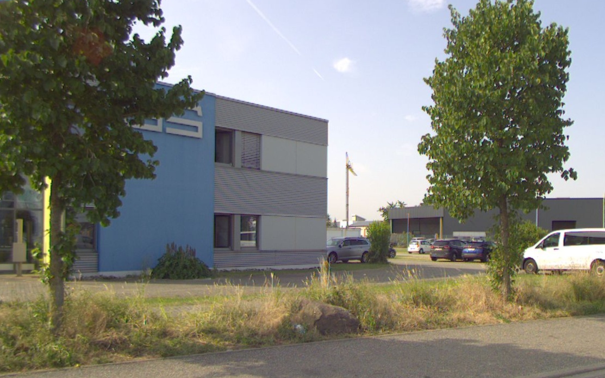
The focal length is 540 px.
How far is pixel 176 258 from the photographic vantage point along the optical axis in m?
18.4

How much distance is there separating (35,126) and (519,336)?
7.01 m

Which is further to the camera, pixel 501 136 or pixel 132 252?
pixel 132 252

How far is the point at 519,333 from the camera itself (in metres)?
7.90

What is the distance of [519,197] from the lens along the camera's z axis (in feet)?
32.8

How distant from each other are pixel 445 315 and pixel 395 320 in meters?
1.06

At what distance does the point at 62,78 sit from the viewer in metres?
6.42

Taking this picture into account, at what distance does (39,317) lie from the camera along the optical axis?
6.51 m

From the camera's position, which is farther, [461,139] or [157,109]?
[461,139]

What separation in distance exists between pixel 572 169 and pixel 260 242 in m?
14.8

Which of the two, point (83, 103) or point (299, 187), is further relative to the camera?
point (299, 187)

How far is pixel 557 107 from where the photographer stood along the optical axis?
1028cm

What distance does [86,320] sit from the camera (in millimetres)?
6988

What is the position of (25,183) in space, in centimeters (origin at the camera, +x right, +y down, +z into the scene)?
(-390, -6, 768)

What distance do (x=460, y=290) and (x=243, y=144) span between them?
552 inches

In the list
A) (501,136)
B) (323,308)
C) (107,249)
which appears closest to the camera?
(323,308)

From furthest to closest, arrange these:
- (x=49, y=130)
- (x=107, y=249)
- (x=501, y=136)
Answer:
(x=107, y=249) > (x=501, y=136) > (x=49, y=130)

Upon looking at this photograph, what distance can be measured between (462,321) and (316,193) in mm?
17144

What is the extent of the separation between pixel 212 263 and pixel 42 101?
52.1 ft

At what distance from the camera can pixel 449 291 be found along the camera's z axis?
1106cm

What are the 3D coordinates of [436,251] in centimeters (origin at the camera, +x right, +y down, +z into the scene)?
(956, 429, 3781)

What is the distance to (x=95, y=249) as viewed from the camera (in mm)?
18212

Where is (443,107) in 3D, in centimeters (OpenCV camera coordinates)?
(284, -156, 1082)
